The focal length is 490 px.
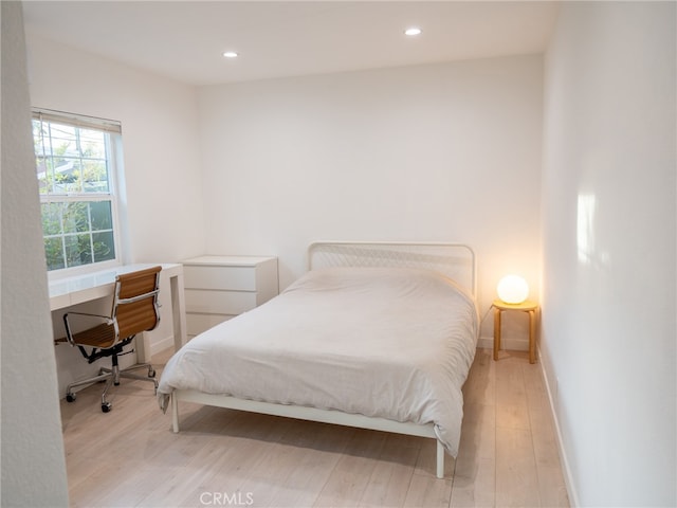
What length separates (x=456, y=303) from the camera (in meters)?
3.66

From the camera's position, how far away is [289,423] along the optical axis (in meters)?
2.93

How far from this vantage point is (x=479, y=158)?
407 centimetres

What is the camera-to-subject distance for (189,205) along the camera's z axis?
15.5 ft

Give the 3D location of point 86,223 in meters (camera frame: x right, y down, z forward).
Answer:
(-1.92, -0.23, 3.71)

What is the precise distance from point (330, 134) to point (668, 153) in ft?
12.0

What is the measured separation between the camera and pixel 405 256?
4328 millimetres

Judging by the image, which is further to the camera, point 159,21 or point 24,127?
point 159,21

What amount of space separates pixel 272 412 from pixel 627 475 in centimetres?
181

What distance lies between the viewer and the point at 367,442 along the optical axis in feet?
8.82

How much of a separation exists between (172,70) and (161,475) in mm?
3197

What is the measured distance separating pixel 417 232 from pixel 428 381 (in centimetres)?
213

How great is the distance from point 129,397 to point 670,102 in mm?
3447

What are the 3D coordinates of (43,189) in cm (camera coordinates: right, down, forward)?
(-203, -44, 336)

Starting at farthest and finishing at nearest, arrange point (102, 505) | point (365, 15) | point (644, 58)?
point (365, 15)
point (102, 505)
point (644, 58)

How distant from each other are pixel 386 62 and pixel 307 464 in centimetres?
312

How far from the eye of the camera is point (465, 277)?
4.18 m

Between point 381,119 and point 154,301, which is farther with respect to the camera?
point 381,119

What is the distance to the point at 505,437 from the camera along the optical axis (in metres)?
2.71

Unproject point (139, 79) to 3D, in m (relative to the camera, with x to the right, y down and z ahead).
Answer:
(-1.66, -1.45, 4.05)

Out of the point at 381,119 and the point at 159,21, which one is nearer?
the point at 159,21

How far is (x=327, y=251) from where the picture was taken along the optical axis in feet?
15.1

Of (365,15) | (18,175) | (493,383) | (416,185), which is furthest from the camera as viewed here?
(416,185)
